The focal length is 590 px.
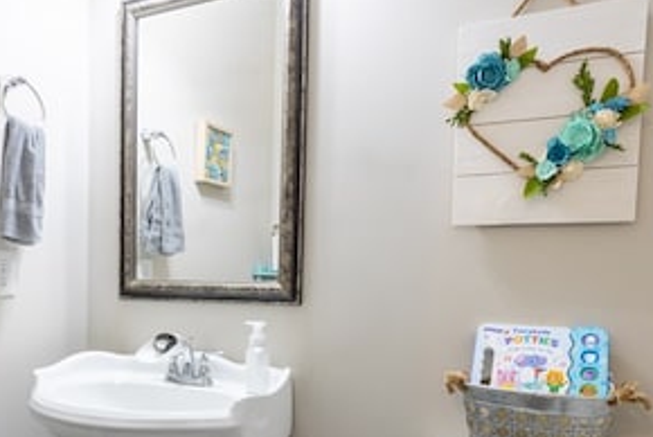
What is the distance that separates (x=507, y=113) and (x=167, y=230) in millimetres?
898

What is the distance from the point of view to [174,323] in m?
1.62

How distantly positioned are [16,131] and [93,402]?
710 millimetres

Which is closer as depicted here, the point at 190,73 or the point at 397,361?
the point at 397,361

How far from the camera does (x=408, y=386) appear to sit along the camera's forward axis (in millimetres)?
1400

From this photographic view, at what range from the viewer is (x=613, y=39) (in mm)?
1344

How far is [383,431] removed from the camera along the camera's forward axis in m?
1.41

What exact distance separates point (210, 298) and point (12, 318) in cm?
55

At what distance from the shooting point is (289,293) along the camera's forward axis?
1.50 metres

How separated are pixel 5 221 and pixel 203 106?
24.3 inches

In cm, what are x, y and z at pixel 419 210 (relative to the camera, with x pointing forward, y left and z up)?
(144, -20, 1)

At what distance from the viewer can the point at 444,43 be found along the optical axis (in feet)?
4.83

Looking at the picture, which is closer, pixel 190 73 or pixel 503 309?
pixel 503 309

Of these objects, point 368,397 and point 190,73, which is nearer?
point 368,397

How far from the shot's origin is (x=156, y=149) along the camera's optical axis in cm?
169

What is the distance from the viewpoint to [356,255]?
1476mm

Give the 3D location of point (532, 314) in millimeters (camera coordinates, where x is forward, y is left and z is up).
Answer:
(1339, -426, -217)

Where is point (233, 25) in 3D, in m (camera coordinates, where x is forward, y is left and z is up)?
(1.65, 0.27, 0.50)

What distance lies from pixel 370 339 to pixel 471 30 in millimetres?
716

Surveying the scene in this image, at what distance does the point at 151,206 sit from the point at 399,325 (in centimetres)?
77

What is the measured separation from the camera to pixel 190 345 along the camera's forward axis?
157 cm
